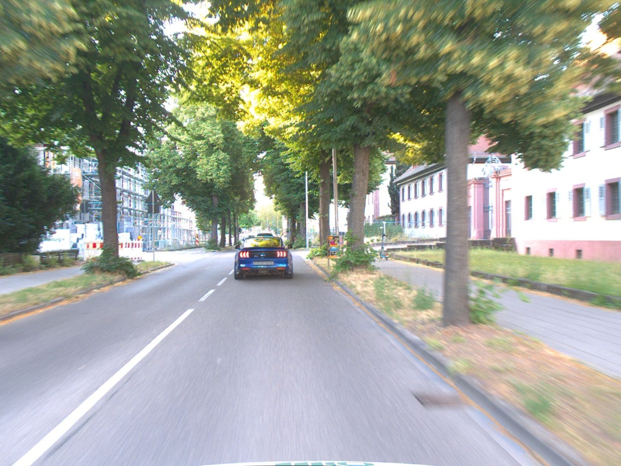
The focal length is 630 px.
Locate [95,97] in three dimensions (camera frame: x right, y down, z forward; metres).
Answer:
(-7.09, -4.26, 20.42)

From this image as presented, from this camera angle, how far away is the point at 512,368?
6481 mm

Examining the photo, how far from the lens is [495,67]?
799cm

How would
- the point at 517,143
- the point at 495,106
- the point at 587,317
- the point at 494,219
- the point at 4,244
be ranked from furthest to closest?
the point at 494,219 > the point at 4,244 > the point at 517,143 > the point at 587,317 > the point at 495,106

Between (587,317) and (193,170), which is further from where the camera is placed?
(193,170)

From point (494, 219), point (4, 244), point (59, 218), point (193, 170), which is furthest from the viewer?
point (193, 170)

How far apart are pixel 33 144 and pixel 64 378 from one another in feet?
64.0

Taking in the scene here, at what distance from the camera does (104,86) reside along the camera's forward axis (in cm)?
2090

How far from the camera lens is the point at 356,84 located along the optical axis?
1475cm

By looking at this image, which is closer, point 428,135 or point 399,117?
point 399,117

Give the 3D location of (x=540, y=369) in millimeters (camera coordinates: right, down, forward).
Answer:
(2410, 1367, 6669)

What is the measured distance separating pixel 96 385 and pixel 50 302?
8.46 metres

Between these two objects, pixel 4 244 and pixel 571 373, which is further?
pixel 4 244

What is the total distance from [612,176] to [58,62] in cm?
2565

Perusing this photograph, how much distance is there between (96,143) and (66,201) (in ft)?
27.7

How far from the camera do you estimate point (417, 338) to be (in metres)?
8.88

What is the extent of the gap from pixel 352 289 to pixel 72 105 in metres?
11.0

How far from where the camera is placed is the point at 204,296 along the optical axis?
15.6 metres

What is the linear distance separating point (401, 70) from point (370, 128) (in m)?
9.72

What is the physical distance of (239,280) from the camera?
65.7 feet

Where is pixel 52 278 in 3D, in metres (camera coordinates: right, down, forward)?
(-9.03, 1.51, 21.73)

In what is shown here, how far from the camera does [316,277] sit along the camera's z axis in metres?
22.0

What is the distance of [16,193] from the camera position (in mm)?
26189
